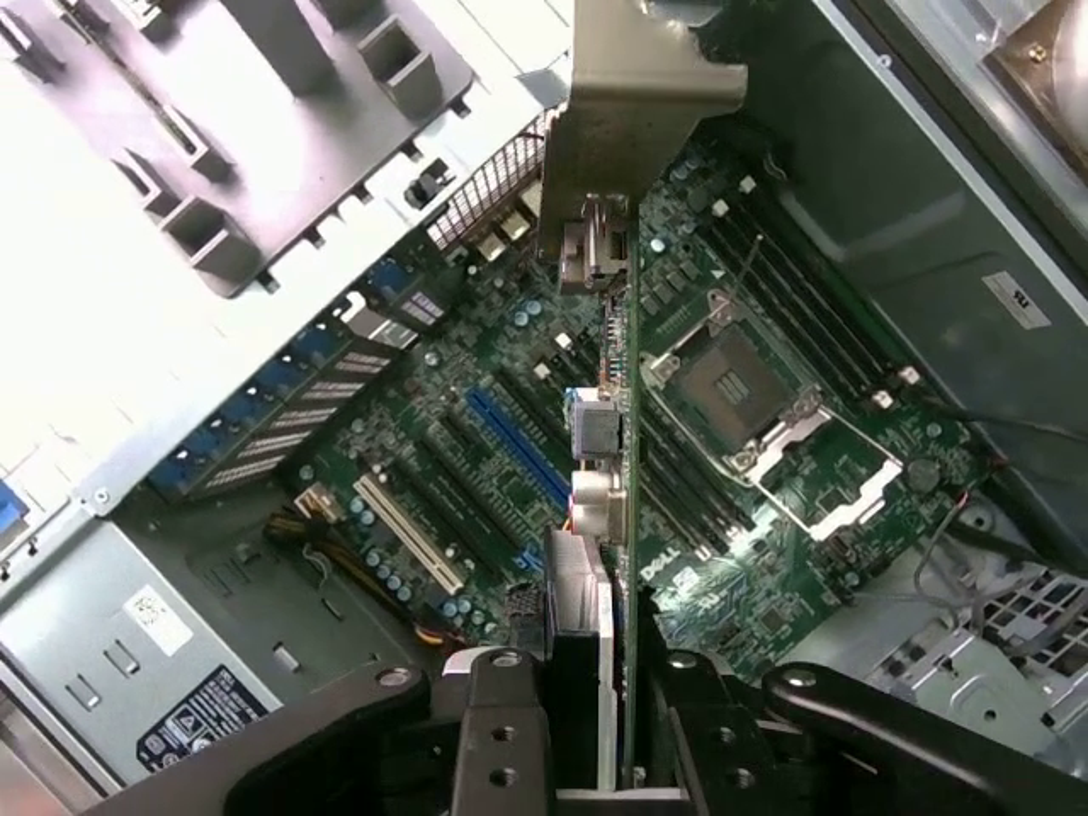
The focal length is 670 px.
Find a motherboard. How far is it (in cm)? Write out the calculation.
Position in the image: (794, 466)
Edges: (399, 604), (826, 262)
Apparent span = √((826 - 399)² + (604 - 262)²) = 547 px
Physical span ≈ 32.1 cm
Depth = focal length · physical span / apparent span = 670 · 32.1 / 547 = 39.3 cm
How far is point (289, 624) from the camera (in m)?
0.300
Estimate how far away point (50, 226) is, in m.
0.411
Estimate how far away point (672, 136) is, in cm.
9.8
